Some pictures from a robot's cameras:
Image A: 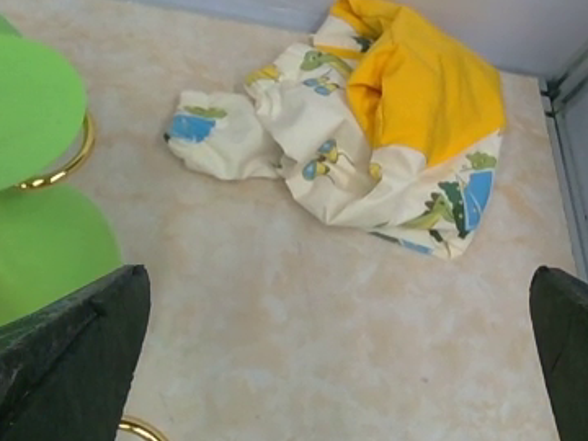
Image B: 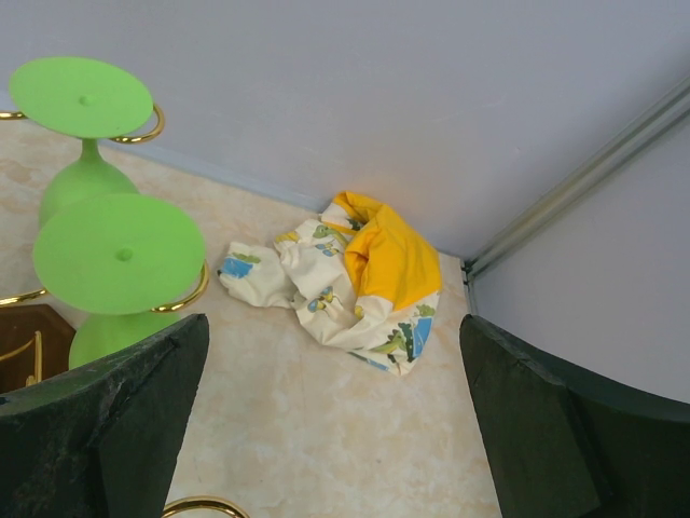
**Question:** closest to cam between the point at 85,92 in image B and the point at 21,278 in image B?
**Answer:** The point at 85,92 in image B

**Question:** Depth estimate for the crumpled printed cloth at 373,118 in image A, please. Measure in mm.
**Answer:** Roughly 527 mm

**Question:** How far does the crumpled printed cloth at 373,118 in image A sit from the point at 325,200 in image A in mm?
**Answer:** Roughly 78 mm

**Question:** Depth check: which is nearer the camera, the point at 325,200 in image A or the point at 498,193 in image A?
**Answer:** The point at 325,200 in image A

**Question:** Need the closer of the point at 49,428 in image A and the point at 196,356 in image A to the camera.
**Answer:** The point at 49,428 in image A

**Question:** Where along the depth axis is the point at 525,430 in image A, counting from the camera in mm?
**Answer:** Roughly 520 mm

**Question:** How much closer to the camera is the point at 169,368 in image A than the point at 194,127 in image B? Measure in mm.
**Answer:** 82 mm

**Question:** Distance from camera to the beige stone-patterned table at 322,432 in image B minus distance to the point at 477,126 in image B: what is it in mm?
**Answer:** Roughly -75 mm

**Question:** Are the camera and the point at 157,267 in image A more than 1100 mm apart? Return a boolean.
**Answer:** False

